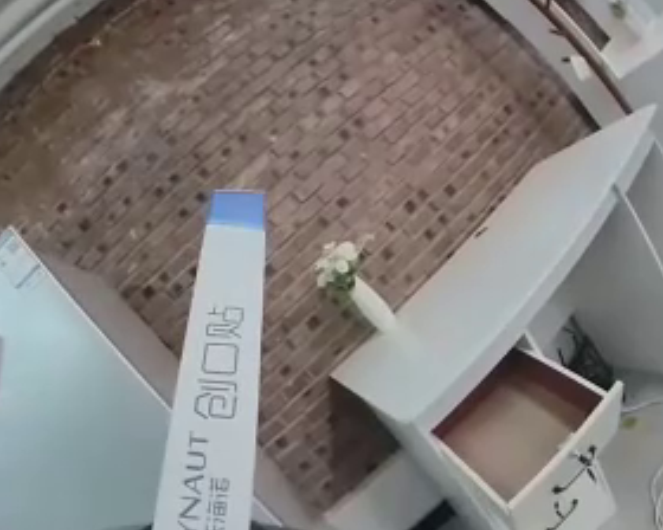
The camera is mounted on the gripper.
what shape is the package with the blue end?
a long, narrow rectangle
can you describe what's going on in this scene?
a camera looks at a white desk with a drawer pulled open and some white flowers standing on top. a white and blue package with printed lettering sticks up in the foreground, and there's a brown brick-patterned surface behind it all.
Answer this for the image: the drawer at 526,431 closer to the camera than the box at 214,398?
No.
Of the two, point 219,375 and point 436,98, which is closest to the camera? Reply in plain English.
Should be point 219,375.
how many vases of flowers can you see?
just one
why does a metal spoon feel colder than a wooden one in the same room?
metal conducts heat away from your hand faster than wood does.
